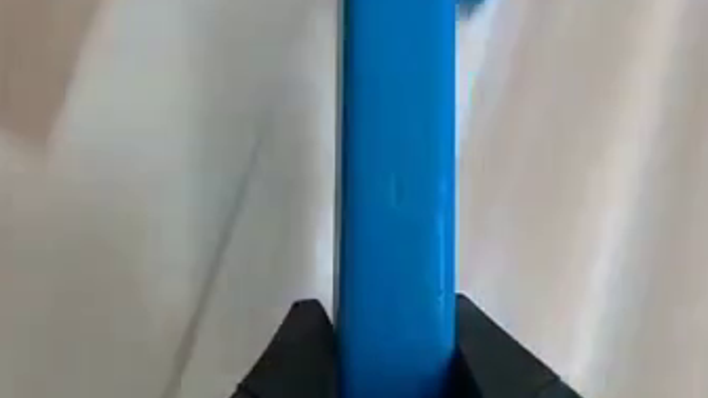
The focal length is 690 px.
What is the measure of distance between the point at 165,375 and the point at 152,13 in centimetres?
7.9

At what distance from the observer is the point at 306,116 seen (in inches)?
6.04

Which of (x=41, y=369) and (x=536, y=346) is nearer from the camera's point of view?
(x=41, y=369)

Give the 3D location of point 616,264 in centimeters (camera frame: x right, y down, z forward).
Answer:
(6.0, 1.5, 16.3)

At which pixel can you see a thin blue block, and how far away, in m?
[399,152], 0.091 m

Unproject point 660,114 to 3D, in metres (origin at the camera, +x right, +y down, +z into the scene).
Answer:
(0.073, -0.020, 0.172)

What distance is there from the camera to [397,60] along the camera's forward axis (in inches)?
3.66

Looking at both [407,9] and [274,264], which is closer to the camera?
[407,9]

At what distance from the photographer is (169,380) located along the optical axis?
0.138 meters

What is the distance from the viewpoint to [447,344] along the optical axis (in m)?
0.087

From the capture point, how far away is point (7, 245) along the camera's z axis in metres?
0.136

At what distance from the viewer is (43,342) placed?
13.4cm

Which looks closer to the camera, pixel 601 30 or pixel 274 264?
pixel 274 264

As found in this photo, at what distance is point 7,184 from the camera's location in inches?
5.42

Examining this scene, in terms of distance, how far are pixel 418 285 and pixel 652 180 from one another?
10.2cm

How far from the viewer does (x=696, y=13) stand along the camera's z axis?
17.8 centimetres

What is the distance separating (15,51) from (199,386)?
0.269 ft
